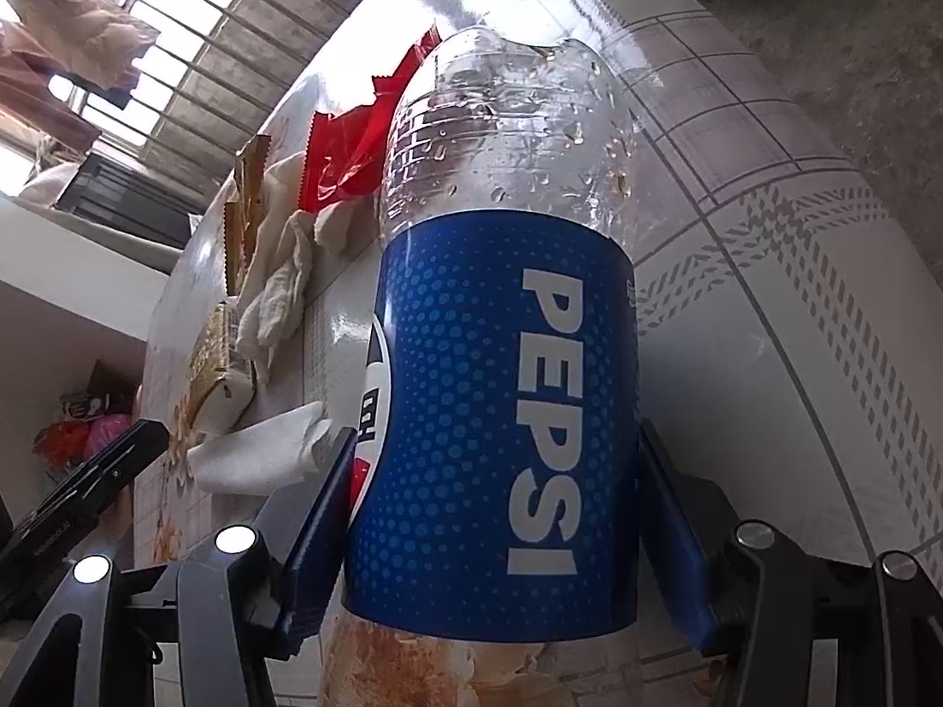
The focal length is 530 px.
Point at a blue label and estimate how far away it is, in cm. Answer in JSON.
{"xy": [494, 457], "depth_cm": 8.1}
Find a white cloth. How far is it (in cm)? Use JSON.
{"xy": [271, 453], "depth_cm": 23.8}
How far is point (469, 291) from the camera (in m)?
0.093
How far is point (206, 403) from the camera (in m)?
0.282
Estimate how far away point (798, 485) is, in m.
0.094
